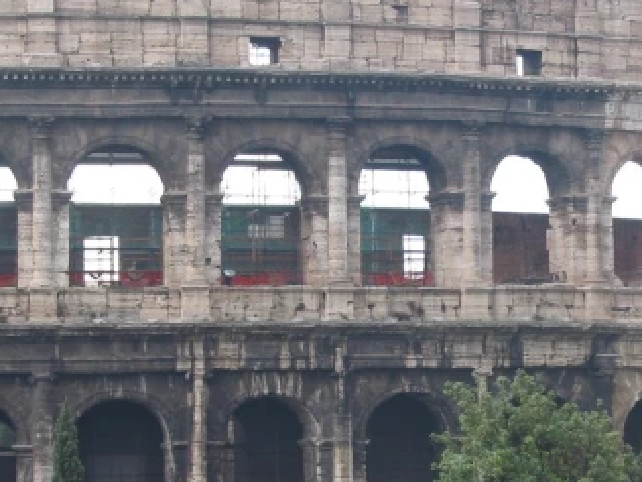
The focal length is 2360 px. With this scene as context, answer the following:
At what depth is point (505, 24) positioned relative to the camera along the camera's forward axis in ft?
158

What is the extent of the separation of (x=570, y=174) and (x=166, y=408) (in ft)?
32.4

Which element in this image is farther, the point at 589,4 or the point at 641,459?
the point at 589,4

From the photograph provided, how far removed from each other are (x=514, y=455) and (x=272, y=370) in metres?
8.76

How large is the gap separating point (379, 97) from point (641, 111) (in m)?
5.89

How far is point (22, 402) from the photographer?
45.1 m

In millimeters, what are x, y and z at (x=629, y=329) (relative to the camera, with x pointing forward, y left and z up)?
(47956, -6300, -1814)

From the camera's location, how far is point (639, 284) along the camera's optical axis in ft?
167

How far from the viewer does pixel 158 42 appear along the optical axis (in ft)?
153

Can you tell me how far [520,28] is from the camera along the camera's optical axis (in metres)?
48.3

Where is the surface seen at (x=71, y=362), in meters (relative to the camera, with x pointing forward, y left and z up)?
(45.04, 4.70, -2.31)

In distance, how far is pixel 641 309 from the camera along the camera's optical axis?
1920 inches

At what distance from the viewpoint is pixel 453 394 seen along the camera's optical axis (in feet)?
136

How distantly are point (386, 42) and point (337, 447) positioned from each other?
8243 millimetres

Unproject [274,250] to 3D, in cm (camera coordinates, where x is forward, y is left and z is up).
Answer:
(4777, 93, -20)

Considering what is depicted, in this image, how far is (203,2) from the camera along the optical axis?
4660cm

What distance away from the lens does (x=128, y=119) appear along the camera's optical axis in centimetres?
4622

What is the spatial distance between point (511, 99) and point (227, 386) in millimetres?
8333

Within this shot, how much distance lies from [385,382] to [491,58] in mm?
7081

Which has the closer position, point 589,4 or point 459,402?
point 459,402
